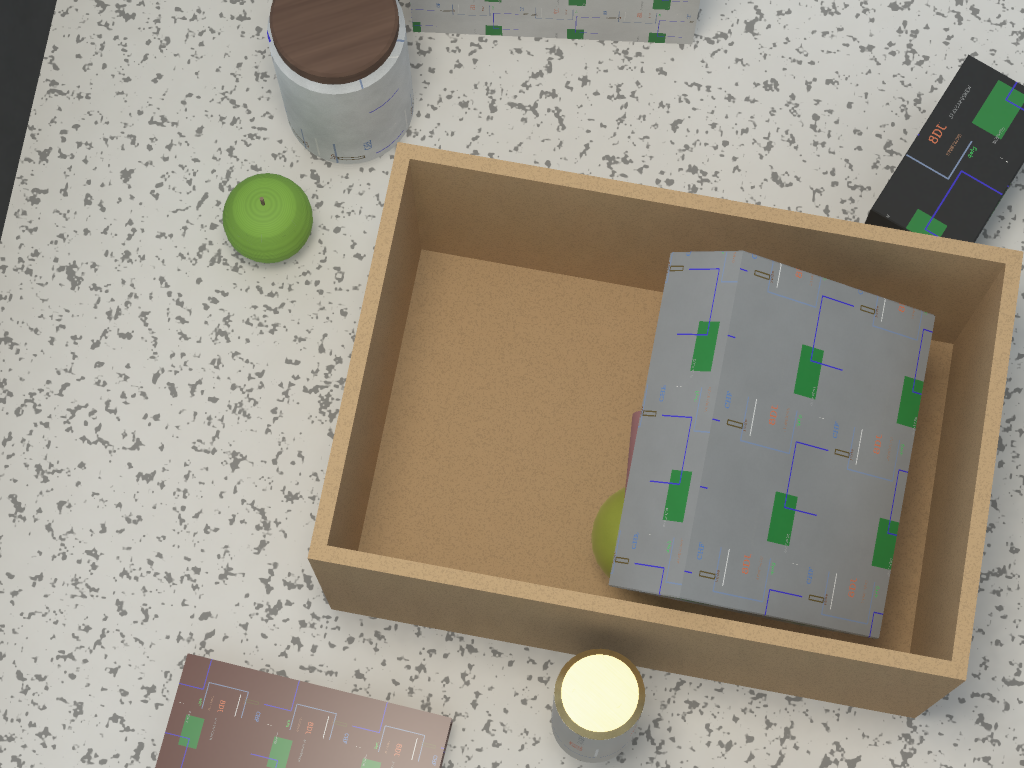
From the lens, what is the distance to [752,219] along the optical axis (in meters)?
1.341

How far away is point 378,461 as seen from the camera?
1473 mm

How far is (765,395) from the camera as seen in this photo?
1.282m

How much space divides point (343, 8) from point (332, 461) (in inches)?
11.74

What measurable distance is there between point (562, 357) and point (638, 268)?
0.263 feet

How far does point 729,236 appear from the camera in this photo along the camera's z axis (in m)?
1.377

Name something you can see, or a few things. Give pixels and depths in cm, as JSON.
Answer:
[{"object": "box", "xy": [772, 444], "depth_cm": 128.6}, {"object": "can", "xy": [597, 705], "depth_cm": 129.9}]

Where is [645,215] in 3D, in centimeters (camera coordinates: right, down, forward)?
(8.1, -10.3, 136.9)

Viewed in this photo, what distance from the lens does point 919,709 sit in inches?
54.83

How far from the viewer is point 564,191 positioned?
135.5cm

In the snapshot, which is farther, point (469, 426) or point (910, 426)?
point (469, 426)

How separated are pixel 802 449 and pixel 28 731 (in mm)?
526

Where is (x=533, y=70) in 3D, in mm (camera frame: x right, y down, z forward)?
(15, -217, 1550)

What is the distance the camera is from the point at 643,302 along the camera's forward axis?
150.2cm

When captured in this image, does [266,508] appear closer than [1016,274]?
No

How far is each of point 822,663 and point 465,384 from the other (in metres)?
0.325

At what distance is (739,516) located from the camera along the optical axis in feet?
4.177
